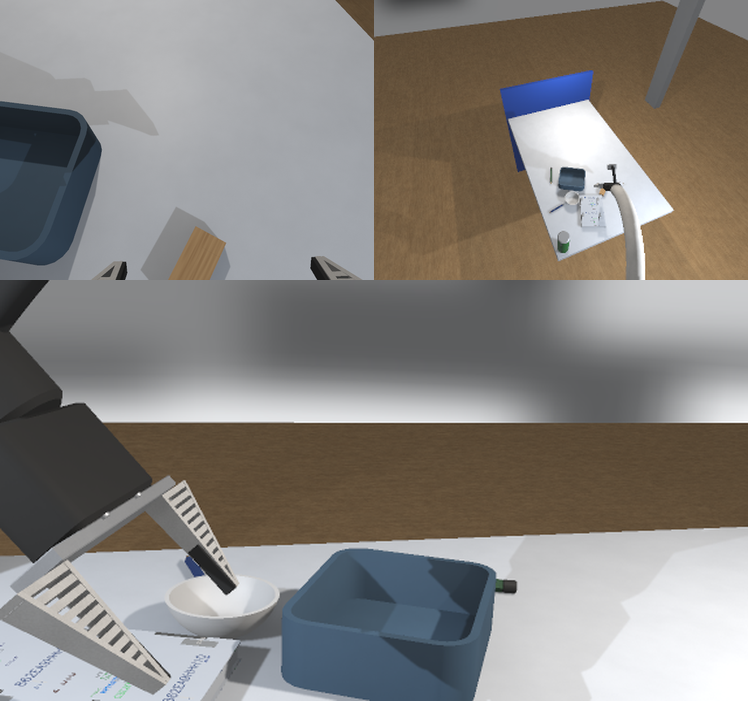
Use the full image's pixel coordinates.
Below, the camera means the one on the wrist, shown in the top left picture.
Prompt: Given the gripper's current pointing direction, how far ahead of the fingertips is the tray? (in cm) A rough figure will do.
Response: 12

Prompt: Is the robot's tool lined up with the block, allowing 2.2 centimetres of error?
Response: Nope.

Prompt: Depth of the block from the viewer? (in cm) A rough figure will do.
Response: 21

